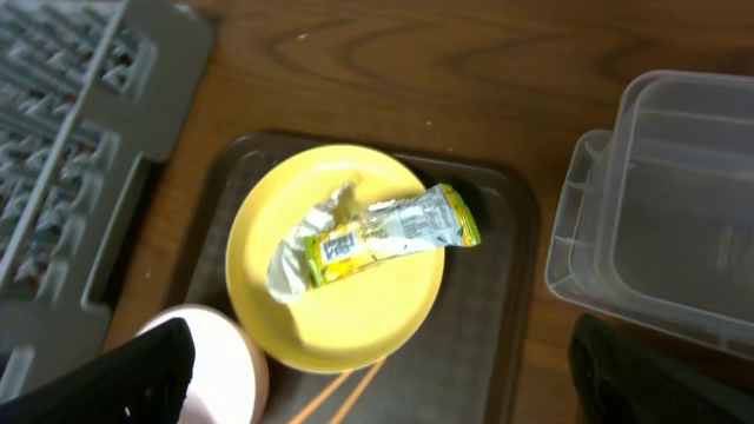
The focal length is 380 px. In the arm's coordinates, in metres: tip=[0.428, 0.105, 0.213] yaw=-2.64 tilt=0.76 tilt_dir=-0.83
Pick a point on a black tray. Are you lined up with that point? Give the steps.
Black tray: at (443, 382)
Where the gripper would land if lowered vertically: (434, 337)
Error right in the picture ≈ 0.006 m
Error up in the picture ≈ -0.032 m
Picture right, in the arm's axes = (cos(yaw), sin(yaw)) = (cos(-2.64), sin(-2.64)) = (-0.877, -0.481)
Picture up, in the arm's axes = (-sin(yaw), cos(yaw)) = (0.481, -0.877)
Move = error right * picture right + error up * picture up = 0.006 * (-0.877, -0.481) + (-0.032) * (0.481, -0.877) = (-0.021, 0.025) m
New position = tip + move = (0.428, 0.105) + (-0.021, 0.025) = (0.407, 0.130) m
Distance to move = sqrt((-0.021)^2 + 0.025^2) = 0.033 m
Lined up (within 0.02 m)? 0.033 >= 0.02, so no
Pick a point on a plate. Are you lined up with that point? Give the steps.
Plate: at (328, 333)
Where the gripper would land if lowered vertically: (434, 337)
Error right in the picture ≈ -0.085 m
Error up in the picture ≈ 0.002 m
Picture right, in the arm's axes = (cos(yaw), sin(yaw)) = (cos(-2.64), sin(-2.64)) = (-0.877, -0.481)
Picture up, in the arm's axes = (-sin(yaw), cos(yaw)) = (0.481, -0.877)
Move = error right * picture right + error up * picture up = -0.085 * (-0.877, -0.481) + 0.002 * (0.481, -0.877) = (0.076, 0.039) m
New position = tip + move = (0.428, 0.105) + (0.076, 0.039) = (0.504, 0.144) m
Distance to move = sqrt(0.076^2 + 0.039^2) = 0.085 m
Lined up (within 0.02 m)? 0.085 >= 0.02, so no
